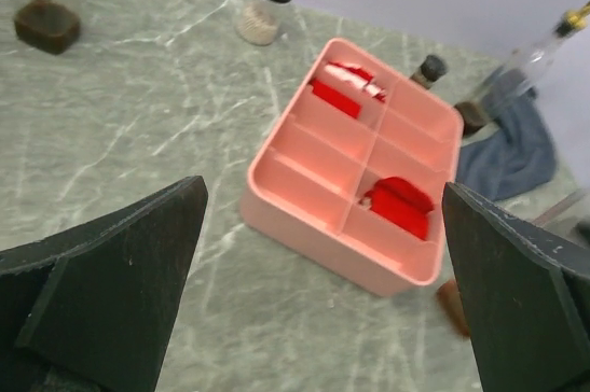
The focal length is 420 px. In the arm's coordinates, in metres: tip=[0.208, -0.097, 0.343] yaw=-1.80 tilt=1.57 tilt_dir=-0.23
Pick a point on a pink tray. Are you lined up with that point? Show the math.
Pink tray: pixel (321, 157)
Going straight down, the gripper lands at: (165, 364)
Offset right in the picture ≈ 0.122 m
Offset up in the picture ≈ 0.243 m
Picture right, in the arm's axes = (cos(yaw), sin(yaw)) = (cos(-1.80), sin(-1.80)) = (-0.227, -0.974)
Picture up, in the arm's axes = (-sin(yaw), cos(yaw)) = (0.974, -0.227)
Move = offset right * picture right + offset up * picture up = 0.122 * (-0.227, -0.974) + 0.243 * (0.974, -0.227) = (0.209, -0.174) m
Target = tip + move = (0.208, -0.097) + (0.209, -0.174) = (0.417, -0.271) m
Length of the move = sqrt(0.209^2 + (-0.174)^2) = 0.272 m
Lined up (within 0.02 m)? 0.272 >= 0.02, so no
